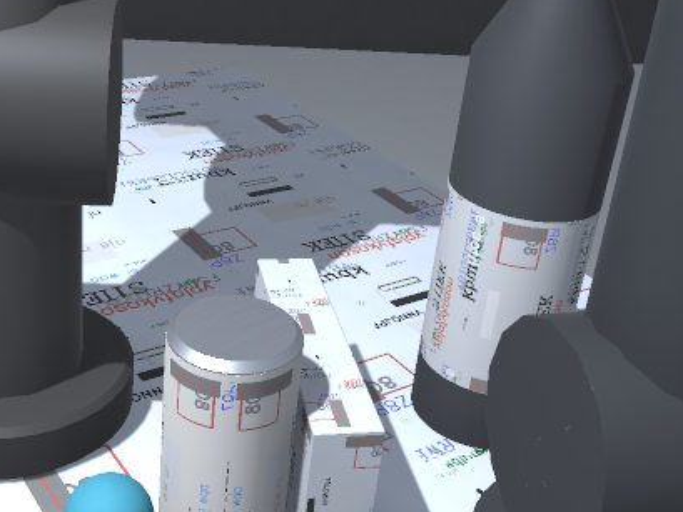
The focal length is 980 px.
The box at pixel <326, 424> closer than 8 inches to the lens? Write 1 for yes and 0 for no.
0
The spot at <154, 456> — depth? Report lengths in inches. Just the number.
22.1
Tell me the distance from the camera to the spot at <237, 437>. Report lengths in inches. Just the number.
18.0
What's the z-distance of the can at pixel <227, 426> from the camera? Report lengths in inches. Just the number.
17.8
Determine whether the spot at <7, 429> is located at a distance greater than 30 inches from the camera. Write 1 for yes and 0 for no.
0
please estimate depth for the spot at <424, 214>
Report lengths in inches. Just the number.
35.1
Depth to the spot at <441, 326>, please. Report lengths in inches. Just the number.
23.1
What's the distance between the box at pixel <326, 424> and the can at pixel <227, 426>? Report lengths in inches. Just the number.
1.9
